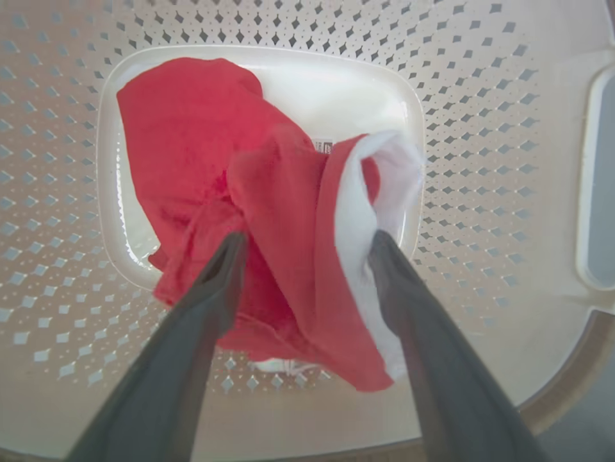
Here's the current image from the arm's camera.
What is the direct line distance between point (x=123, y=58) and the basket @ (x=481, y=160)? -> Looks like 25.4 cm.
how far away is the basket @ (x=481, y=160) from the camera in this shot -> I'd say 20.7 cm.
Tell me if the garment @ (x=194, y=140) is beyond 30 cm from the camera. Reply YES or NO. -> NO.
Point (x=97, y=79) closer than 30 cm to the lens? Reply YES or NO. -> YES.
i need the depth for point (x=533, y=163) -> Somewhere near 17.1 cm.
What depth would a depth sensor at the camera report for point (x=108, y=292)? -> Looks like 20.1 cm.
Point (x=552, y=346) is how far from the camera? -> About 14.6 cm from the camera.
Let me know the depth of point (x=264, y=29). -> Depth: 20.9 cm.
